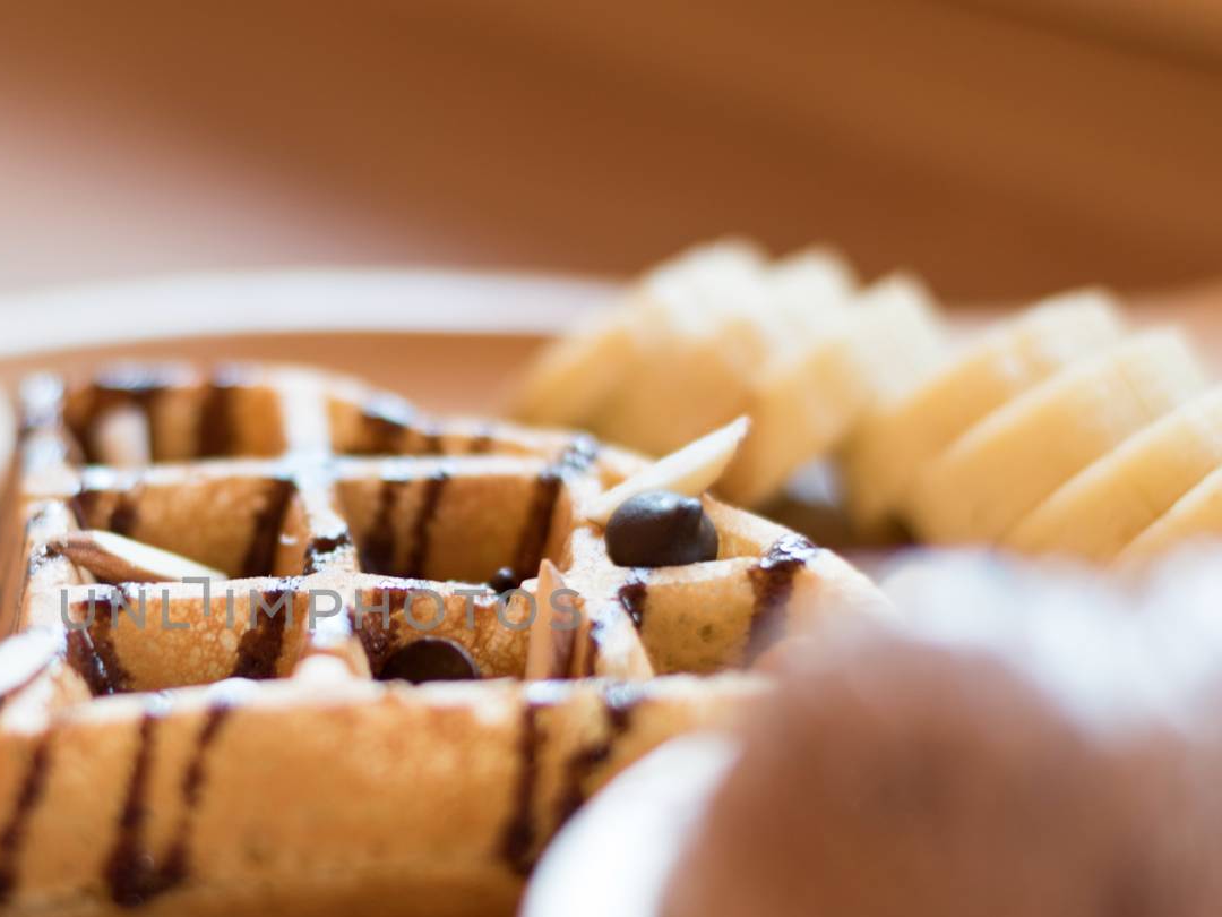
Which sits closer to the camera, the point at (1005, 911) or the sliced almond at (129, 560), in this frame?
the point at (1005, 911)
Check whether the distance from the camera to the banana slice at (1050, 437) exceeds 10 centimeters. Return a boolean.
true
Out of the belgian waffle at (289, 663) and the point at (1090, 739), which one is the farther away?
the belgian waffle at (289, 663)
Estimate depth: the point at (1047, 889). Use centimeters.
about 15.4 centimeters
